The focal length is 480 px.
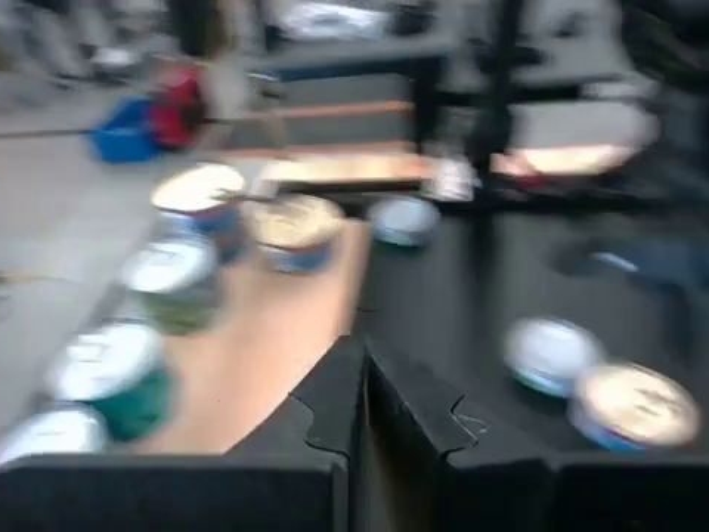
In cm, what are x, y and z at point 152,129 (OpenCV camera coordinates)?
(-127.1, -86.0, 292.2)

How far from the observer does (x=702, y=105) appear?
0.327 m

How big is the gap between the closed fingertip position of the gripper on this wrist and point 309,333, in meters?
0.342

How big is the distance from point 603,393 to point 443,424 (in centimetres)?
51.5

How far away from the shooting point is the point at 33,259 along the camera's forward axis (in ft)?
7.657

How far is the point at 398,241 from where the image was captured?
0.742m

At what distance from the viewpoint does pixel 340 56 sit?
101.7 cm

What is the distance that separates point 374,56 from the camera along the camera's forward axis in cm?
100.3

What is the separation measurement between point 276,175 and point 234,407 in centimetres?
63.3

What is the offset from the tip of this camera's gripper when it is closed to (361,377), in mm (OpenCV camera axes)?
(-1, -1, -28)

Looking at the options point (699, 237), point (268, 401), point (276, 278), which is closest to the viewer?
point (699, 237)

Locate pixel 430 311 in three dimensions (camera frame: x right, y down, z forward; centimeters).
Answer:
(9.9, 6.0, 64.3)

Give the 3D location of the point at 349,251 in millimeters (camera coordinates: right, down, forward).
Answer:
(-7, -15, 525)

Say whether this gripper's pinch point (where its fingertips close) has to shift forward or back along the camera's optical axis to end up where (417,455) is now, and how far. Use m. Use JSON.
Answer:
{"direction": "back", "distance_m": 0.043}

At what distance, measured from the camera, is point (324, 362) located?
8.8cm

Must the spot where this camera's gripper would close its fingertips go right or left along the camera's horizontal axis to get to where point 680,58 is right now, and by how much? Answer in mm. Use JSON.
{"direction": "right", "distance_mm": 206}

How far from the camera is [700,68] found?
31.2cm

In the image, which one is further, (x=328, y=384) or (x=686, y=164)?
(x=686, y=164)

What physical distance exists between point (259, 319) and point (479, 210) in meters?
0.462

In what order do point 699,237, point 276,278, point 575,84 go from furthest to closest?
point 575,84 > point 276,278 > point 699,237

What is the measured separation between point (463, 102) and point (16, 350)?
1967mm

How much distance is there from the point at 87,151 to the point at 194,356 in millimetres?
3334

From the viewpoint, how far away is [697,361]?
54.6cm

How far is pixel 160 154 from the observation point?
3002mm

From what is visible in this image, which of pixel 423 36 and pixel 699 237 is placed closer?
pixel 699 237

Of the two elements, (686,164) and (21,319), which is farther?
(21,319)

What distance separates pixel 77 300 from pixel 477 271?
199.2cm
